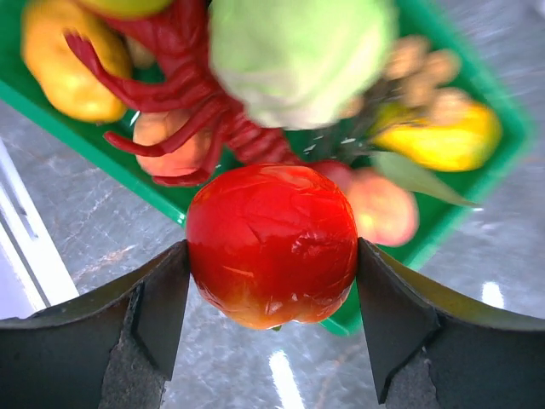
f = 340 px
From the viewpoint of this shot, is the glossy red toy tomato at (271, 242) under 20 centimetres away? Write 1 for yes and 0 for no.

1

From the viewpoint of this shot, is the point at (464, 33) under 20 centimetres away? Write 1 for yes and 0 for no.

0

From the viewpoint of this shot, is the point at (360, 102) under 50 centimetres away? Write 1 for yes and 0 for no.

1

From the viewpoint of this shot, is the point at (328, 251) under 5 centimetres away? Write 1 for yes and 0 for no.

0

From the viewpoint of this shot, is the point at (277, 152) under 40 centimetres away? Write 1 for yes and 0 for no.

1

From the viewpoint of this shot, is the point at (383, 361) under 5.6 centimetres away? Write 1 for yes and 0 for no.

0

